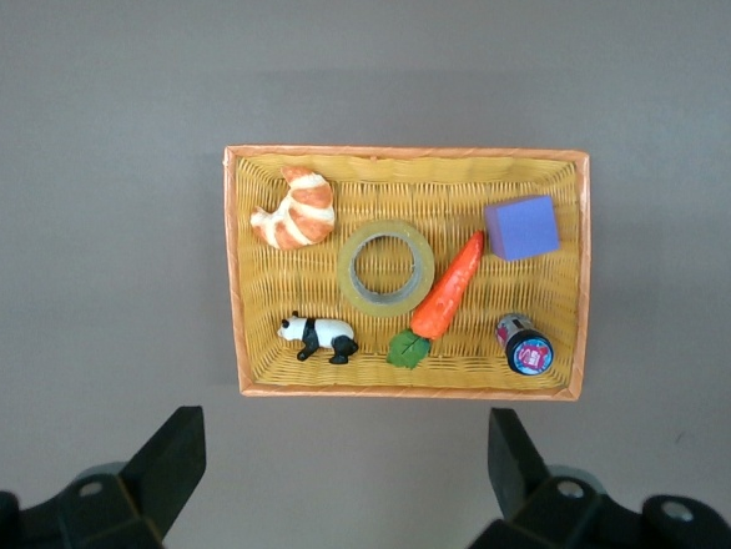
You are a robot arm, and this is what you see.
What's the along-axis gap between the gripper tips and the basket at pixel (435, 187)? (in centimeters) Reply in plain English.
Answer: In the pointing direction, the distance still to close between the jaws and the basket at pixel (435, 187) is 42.9 centimeters.
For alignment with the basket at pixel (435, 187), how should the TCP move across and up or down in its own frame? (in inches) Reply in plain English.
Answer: In gripper coordinates, pointing the fingers straight at the basket at pixel (435, 187) calls for a shift of 3.2 inches right and 4.2 inches up.
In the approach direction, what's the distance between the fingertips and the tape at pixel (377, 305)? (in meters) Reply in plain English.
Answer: The tape at pixel (377, 305) lies ahead of the gripper tips, along the gripper axis, by 0.390 meters.
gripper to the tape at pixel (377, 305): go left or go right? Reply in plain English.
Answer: The tape at pixel (377, 305) lies to the gripper's right.
